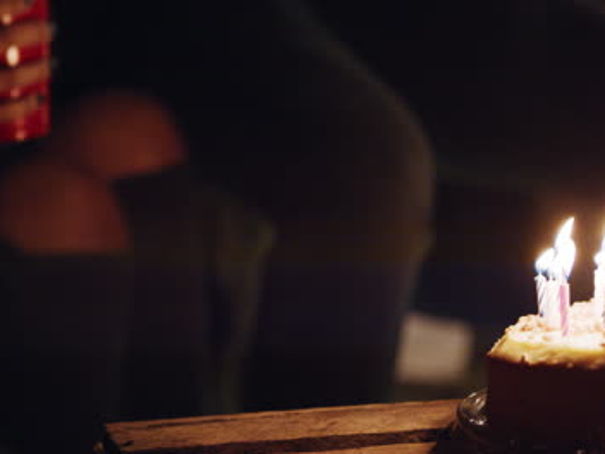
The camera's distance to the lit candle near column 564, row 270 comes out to 72.9 cm.
